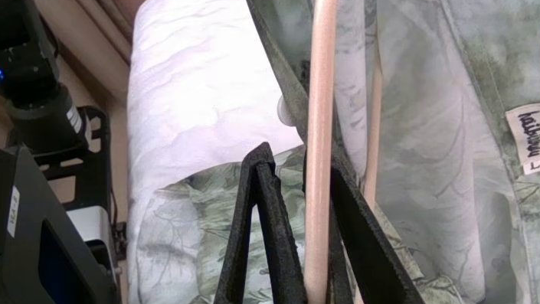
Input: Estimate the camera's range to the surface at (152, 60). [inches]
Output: 33.2 inches
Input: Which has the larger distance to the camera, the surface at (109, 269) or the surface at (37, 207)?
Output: The surface at (109, 269)
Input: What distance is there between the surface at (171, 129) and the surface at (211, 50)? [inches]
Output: 6.3 inches
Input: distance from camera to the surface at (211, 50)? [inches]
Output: 30.8 inches
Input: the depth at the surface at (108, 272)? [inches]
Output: 22.4 inches
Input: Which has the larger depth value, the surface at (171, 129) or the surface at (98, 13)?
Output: The surface at (98, 13)
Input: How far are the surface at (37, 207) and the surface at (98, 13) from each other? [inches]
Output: 56.1 inches
